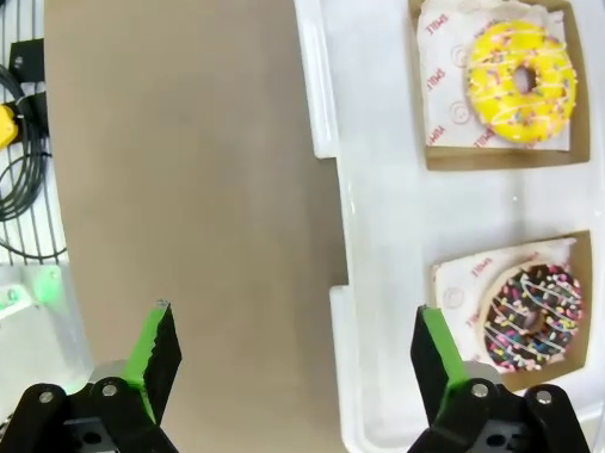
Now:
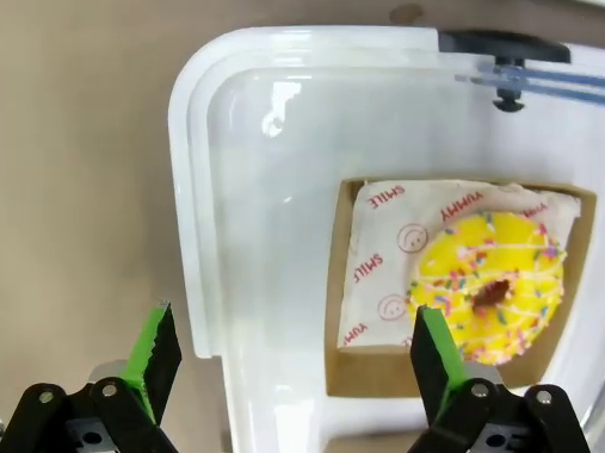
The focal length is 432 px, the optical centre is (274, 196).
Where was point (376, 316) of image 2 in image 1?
[450, 121]
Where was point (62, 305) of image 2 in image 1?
[186, 162]
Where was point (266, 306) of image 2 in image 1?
[366, 121]
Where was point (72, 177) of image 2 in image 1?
[207, 44]
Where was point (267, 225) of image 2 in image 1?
[360, 53]
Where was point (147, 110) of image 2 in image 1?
out of view
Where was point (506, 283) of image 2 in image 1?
[532, 64]
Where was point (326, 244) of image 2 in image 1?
[403, 64]
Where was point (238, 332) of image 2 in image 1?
[346, 147]
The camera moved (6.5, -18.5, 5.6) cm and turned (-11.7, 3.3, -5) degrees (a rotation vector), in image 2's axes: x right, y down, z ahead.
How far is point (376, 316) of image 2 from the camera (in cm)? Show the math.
In image 1: (450, 121)
Lens distortion: too large to triangulate
Depth ≈ 25.1 cm
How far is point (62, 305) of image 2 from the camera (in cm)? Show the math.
In image 1: (186, 162)
Lens distortion: too large to triangulate
Depth ≈ 27.8 cm
